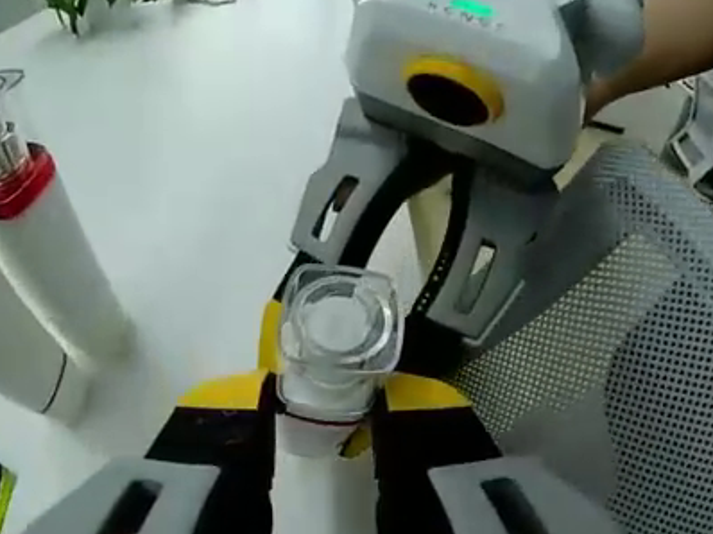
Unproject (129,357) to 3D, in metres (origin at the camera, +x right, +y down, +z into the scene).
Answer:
(-0.134, 0.061, 0.196)

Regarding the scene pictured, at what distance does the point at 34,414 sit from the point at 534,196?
0.922ft

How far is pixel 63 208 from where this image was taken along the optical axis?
0.423ft

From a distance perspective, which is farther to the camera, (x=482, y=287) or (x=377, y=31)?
(x=482, y=287)

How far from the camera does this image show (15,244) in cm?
10.8

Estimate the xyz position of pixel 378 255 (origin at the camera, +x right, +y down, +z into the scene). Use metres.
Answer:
(0.017, -0.008, 0.280)

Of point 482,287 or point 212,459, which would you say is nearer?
point 212,459

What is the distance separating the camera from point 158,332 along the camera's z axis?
211 mm

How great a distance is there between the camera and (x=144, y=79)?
427 millimetres

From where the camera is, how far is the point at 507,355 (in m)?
0.222

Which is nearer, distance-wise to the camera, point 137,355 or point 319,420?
point 319,420

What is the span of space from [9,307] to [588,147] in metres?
2.881

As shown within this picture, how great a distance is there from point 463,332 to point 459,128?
0.231 ft

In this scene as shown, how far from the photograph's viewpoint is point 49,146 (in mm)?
305

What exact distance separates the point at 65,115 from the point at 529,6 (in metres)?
0.511

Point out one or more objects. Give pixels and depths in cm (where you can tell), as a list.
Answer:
- clear cap (341,319)
- red-collared bottle (45,248): 12.2 cm
- white table (197,113): 37.9 cm

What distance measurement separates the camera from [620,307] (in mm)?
165

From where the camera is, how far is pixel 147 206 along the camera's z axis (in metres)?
0.276
